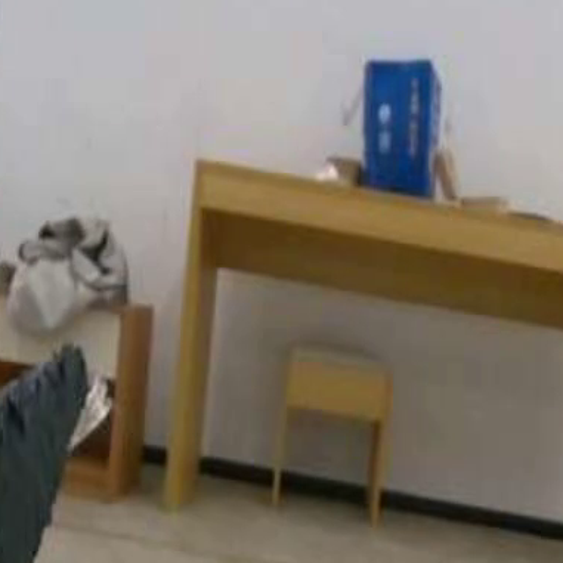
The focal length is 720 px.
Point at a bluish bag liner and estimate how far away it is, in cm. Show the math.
Pixel: (404, 87)
Opposite edges: (364, 128), (439, 128)
Span in pixels = 439 − 364 = 75 px
Physical span ≈ 22.0 cm
Distance from the camera = focal length × physical span / span in pixels = 720 × 22.0 / 75 = 211.2 cm
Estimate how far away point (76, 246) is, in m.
2.117
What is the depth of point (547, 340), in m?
2.488
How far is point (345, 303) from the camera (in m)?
2.522
